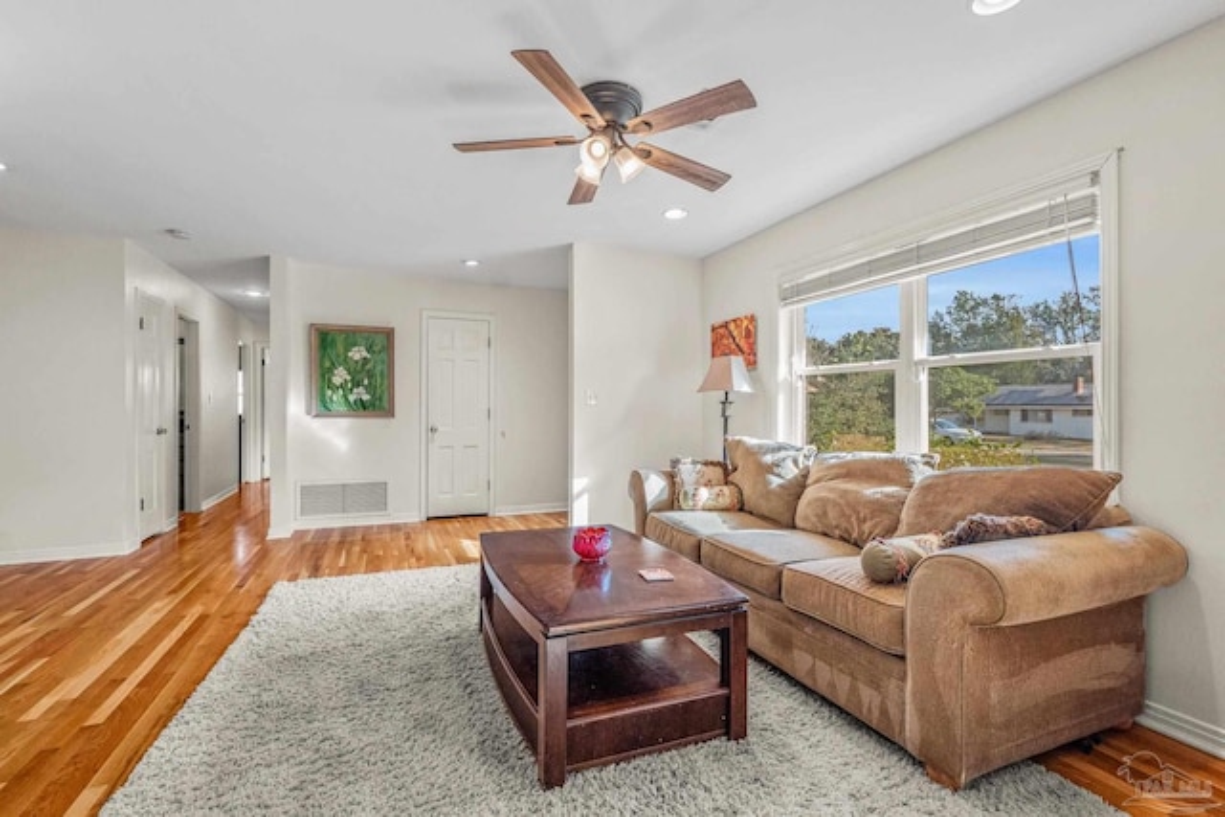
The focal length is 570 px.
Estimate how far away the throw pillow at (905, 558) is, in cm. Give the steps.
Edges: (860, 555), (942, 547)
True size ≈ 27.7 cm
Apparent size = √((942 - 860)² + (555 - 547)²) = 82 px
Distance from the camera = focal length · true size / apparent size = 570 · 27.7 / 82 = 192.5 cm
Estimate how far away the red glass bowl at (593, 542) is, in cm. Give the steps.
Edges: (571, 544), (611, 544)
True size ≈ 15.9 cm
Apparent size = 611 - 571 = 40 px
Distance from the camera = focal length · true size / apparent size = 570 · 15.9 / 40 = 226.6 cm
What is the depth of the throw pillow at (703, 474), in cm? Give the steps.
Edges: (670, 472), (729, 472)
True size ≈ 36.1 cm
Apparent size = 729 - 670 = 59 px
Distance from the camera = focal length · true size / apparent size = 570 · 36.1 / 59 = 348.8 cm
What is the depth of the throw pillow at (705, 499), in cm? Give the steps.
Edges: (677, 498), (740, 498)
True size ≈ 37.9 cm
Apparent size = 740 - 677 = 63 px
Distance from the camera = focal length · true size / apparent size = 570 · 37.9 / 63 = 342.9 cm
